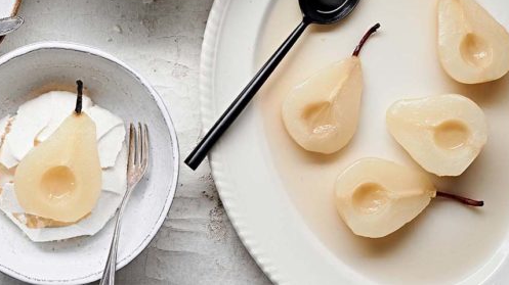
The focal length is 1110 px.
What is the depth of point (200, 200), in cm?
84.8
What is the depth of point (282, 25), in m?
0.837
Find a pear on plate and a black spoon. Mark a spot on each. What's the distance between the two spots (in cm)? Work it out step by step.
Pear on plate: pixel (384, 196), depth ≈ 81.5 cm
Black spoon: pixel (316, 9), depth ≈ 82.9 cm
Difference across the image ≈ 14.7 cm
Depth difference = 82.9 − 81.5 = 1.4 cm
Distance = √(difference across the image² + depth difference²) = √(14.7² + 1.4²) = 14.8 cm
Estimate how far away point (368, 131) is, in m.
0.838
